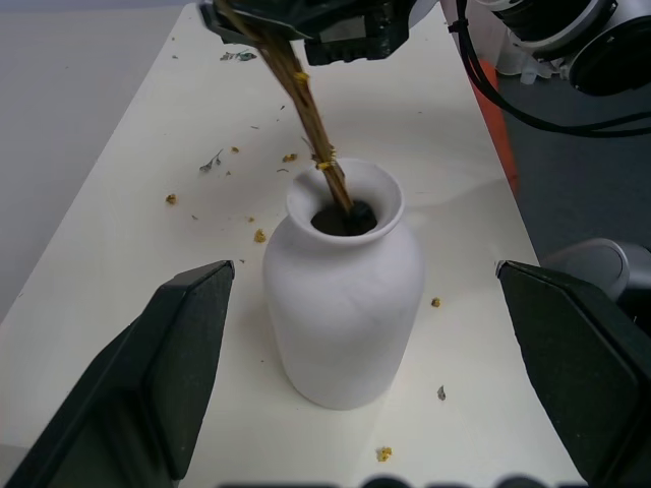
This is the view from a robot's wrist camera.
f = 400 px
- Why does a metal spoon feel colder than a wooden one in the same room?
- Metal conducts heat away from your hand faster than wood does.
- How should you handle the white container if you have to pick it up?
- Gently, keeping it upright
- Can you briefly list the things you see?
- White vase, bundled stems, table, robot grippers, cables, scattered plant bits
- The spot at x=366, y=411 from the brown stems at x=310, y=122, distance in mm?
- Approx. 172 millimeters
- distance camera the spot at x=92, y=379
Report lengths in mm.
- Approx. 60 millimeters
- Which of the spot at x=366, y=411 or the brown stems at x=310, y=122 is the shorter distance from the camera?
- The brown stems at x=310, y=122
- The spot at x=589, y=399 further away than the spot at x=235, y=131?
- No
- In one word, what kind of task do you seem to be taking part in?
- Arranging
